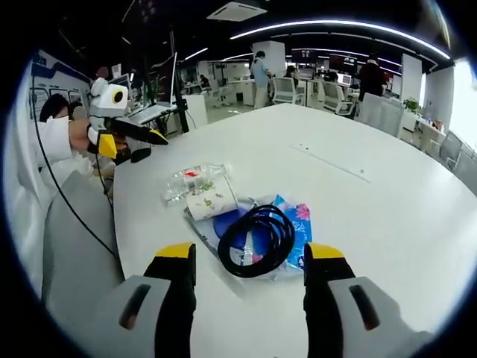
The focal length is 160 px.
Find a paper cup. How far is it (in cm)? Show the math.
Location: (214, 199)
Edges: (203, 185), (217, 214)
Apparent size = sqrt((217 - 203)^2 + (214 - 185)^2) = 32 px
True size: about 5.5 cm
Depth = focal length * true size / apparent size = 160 * 5.5 / 32 = 27.5 cm
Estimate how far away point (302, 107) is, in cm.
97.5
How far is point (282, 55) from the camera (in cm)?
453.0
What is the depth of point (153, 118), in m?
0.534
